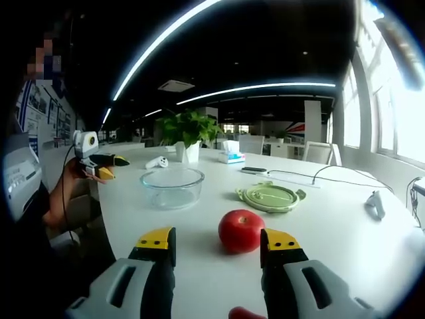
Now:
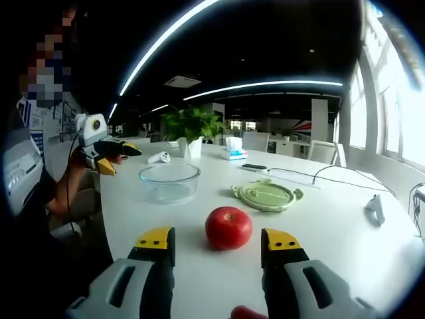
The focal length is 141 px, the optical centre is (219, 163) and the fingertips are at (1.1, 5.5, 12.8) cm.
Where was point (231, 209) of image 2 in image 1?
[244, 211]
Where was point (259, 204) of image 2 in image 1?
[265, 206]
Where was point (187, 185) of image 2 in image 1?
[190, 190]
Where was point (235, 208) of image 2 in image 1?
[247, 211]
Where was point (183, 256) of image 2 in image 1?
[187, 260]
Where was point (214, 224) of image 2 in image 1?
[228, 227]
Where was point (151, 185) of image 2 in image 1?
[153, 190]
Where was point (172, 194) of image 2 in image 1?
[175, 199]
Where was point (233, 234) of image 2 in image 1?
[249, 236]
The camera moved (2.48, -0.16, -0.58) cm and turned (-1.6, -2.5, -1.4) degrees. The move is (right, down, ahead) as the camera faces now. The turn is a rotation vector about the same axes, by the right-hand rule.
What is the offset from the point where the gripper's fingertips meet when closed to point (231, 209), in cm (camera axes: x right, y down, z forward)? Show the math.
Match in image 1: (244, 211)
Lens distortion: small
Corrected for the turn = (244, 211) rotated by (1.6, 2.5, 1.4) degrees = (249, 208)
Disparity in x = 249 - 231 = 18 px
Pixels from centre = 249 - 219 = 30 px
Depth = (focal length × move right - pixels from centre × move ahead) / disparity = (141 × 2.48 - 30 × (-0.58)) / 18 = (349.68 - (-17.4)) / 18 = 367.08 / 18 = 20.4 cm
Right of the camera ≈ 1.8 cm
Down from the camera ≈ 6.8 cm
From the fingertips = (right, down, depth) - fingertips = (1.8, 6.8, 20.4) - (1.1, 5.5, 12.8) = (0.7, 1.3, 7.6) cm
Would the fingertips close on that exact spot? no
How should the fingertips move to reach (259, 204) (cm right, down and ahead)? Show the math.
Match in image 1: (265, 206)
Lens distortion: too large to triangulate
Estimated depth ≈ 31.4 cm
Right of the camera ≈ 9.4 cm
Down from the camera ≈ 9.6 cm
From the fingertips = (right, down, depth) - fingertips = (9.4, 9.6, 31.4) - (1.1, 5.5, 12.8) = (8.3, 4.1, 18.6) cm
Would the fingertips close on that exact spot? no
